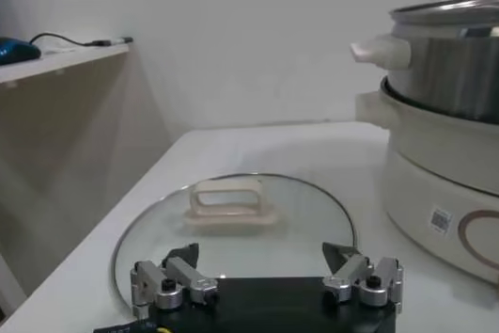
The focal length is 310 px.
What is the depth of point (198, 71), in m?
0.673
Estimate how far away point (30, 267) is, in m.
1.095
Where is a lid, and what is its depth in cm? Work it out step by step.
Position in the image: (259, 220)
Edges: (114, 250), (348, 215)
Size in pixels = √((348 − 114)² + (250 − 215)²) = 237 px
Physical size ≈ 28.8 cm
Distance from the camera = focal length × physical size / size in pixels = 310 × 28.8 / 237 = 37.7 cm
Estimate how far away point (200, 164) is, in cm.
56.7
